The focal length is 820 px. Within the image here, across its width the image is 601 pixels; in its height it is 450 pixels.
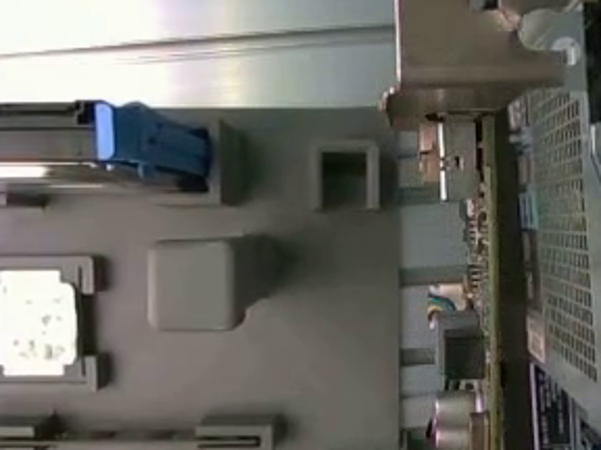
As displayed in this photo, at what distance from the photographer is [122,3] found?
419 mm

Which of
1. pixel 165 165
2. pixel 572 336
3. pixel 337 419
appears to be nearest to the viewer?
pixel 572 336

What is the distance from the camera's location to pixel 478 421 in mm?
151

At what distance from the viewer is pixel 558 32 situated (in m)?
0.245

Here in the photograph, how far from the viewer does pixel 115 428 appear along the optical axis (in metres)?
0.413

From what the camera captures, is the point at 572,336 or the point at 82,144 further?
the point at 572,336

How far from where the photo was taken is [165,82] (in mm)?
416

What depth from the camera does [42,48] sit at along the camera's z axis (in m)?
0.424

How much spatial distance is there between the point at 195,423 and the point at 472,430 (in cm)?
27.8

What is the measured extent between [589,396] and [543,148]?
102 mm

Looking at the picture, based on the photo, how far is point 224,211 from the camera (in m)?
0.407

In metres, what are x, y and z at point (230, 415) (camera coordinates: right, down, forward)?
(-0.033, 0.094, 0.404)

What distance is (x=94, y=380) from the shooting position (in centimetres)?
40.2

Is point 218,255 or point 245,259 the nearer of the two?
point 218,255

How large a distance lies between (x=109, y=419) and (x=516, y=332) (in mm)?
204

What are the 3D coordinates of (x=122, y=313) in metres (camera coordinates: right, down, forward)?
(-0.086, 0.044, 0.412)

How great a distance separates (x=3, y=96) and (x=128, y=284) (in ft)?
0.365
